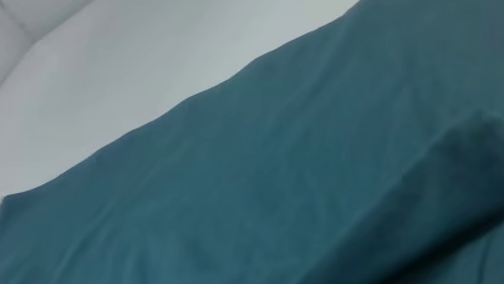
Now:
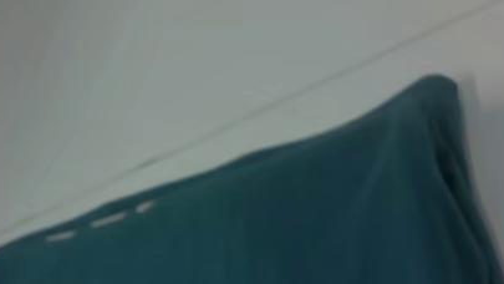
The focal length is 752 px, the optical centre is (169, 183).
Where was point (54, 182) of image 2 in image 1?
[208, 71]
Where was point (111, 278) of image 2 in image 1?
[251, 106]
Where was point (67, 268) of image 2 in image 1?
[216, 112]
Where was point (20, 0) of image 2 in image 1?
out of view
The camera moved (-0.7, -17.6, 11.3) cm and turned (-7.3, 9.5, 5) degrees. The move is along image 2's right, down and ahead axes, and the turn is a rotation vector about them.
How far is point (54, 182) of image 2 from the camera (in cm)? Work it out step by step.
In image 1: (208, 71)
Lens distortion: small
Without the rotation = (208, 71) rotated by (7.3, -9.5, -5) degrees = (68, -28)
Disparity in y = -28 - 182 = -210 px
Pixels from centre = -28 - 183 = -211 px
Depth = (focal length * move down - pixels from centre * move ahead) / disparity = (752 * (-17.6) - (-211) * 11.3) / (-210) = (-13235.2 - (-2384.3)) / (-210) = -10850.9 / (-210) = 51.7 cm
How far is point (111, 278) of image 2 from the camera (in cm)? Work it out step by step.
In image 1: (251, 106)
Lens distortion: small
Without the rotation = (251, 106) rotated by (7.3, -9.5, -5) degrees = (115, 6)
Disparity in y = 6 - 278 = -272 px
Pixels from centre = 6 - 183 = -177 px
Depth = (focal length * move down - pixels from centre * move ahead) / disparity = (752 * (-17.6) - (-177) * 11.3) / (-272) = (-13235.2 - (-2000.1)) / (-272) = -11235.1 / (-272) = 41.3 cm
